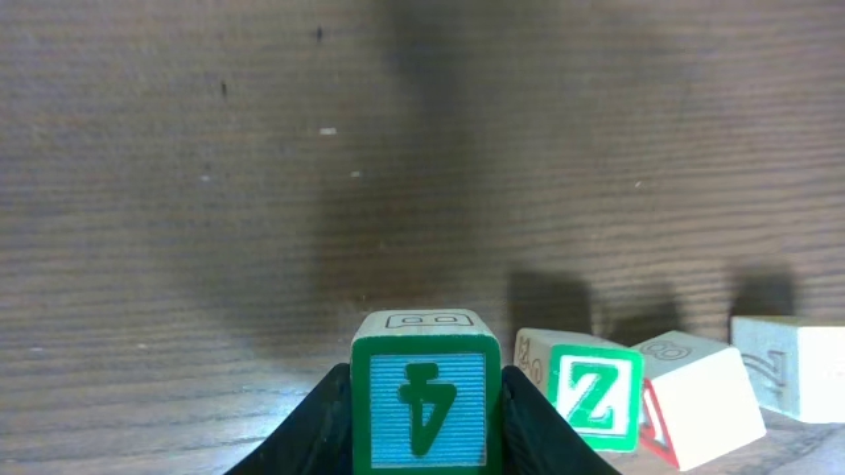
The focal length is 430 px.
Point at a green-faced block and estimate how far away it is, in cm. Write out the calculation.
Location: (427, 356)
Endpoints: (353, 392), (499, 392)
Apparent size = 499 - 353 = 146 px
Physical size ~ 2.9 cm
Depth = focal length * physical size / apparent size = 430 * 2.9 / 146 = 8.5 cm
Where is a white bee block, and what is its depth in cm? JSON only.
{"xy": [703, 420], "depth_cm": 12.9}
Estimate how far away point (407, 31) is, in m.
0.16
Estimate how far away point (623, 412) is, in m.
0.13
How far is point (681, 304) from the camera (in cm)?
16.3
